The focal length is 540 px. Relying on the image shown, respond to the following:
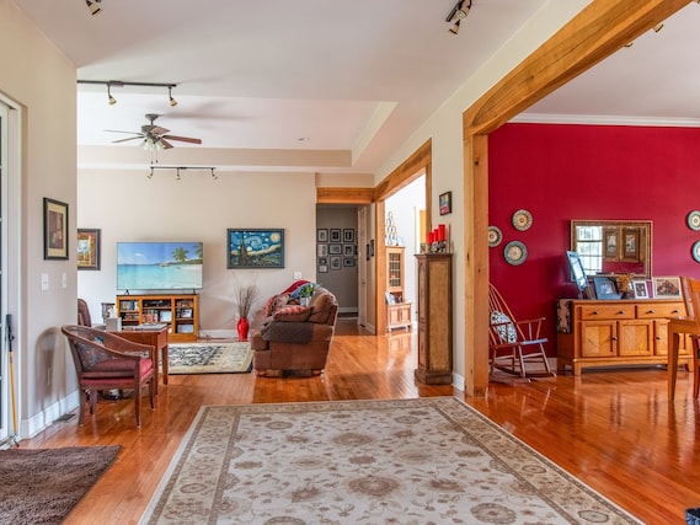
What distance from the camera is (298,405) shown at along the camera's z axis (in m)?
4.56

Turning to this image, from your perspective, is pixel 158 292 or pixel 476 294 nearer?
pixel 476 294

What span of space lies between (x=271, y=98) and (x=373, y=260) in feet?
15.0

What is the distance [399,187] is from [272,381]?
3827mm

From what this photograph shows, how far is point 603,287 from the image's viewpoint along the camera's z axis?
5.96 meters

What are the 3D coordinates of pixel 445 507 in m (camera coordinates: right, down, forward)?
(0.46, 1.18, 2.57)

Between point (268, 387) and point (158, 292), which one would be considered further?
point (158, 292)

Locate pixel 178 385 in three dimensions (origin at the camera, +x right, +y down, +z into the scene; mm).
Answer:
(-1731, 1246, 5457)

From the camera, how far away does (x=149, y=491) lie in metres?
2.82

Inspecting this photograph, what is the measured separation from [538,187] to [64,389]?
519 centimetres

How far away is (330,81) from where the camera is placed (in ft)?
16.4

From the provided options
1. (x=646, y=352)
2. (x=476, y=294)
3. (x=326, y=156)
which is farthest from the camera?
(x=326, y=156)

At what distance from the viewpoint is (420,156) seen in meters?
6.64

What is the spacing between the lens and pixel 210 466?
3.13 m

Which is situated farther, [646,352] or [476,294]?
[646,352]

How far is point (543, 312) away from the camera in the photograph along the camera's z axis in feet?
20.2

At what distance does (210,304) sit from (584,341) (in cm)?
621

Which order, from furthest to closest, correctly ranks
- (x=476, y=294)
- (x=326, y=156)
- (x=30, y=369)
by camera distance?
(x=326, y=156) → (x=476, y=294) → (x=30, y=369)

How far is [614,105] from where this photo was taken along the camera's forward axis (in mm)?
5749

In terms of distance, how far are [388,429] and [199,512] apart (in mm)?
1615

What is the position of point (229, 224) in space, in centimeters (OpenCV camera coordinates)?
(-214, -68, 954)

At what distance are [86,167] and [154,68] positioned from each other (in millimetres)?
5162

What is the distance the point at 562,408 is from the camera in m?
4.41
